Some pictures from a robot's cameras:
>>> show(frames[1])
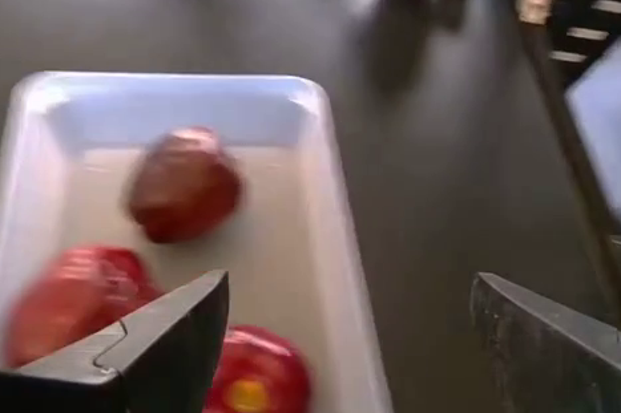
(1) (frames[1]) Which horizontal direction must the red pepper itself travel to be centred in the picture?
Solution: right
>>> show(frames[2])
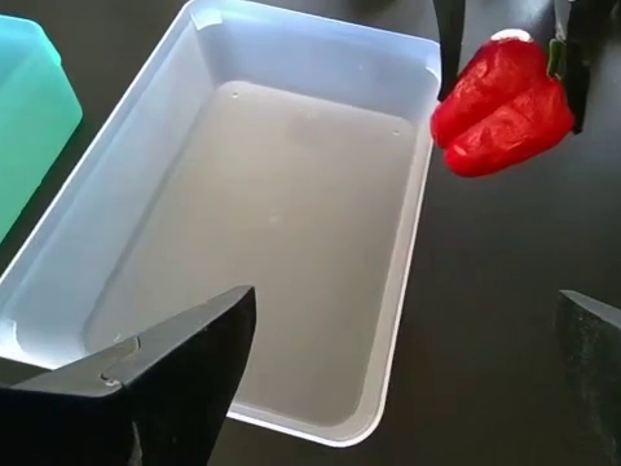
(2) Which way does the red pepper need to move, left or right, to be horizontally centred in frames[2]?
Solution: left
